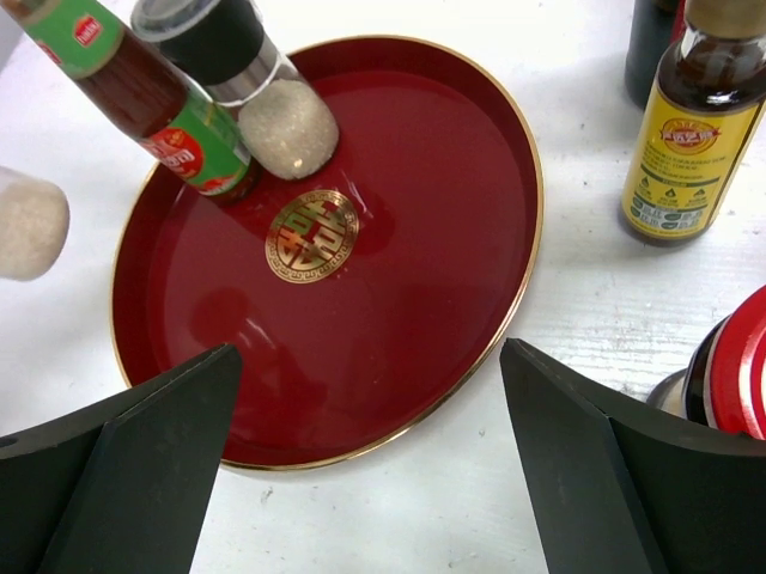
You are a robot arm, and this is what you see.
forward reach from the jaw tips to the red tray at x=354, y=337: 3.0 inches
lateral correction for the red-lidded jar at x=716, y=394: Right
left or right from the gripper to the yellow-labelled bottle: Right
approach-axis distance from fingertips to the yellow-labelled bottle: 2.6 inches
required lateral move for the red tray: Left
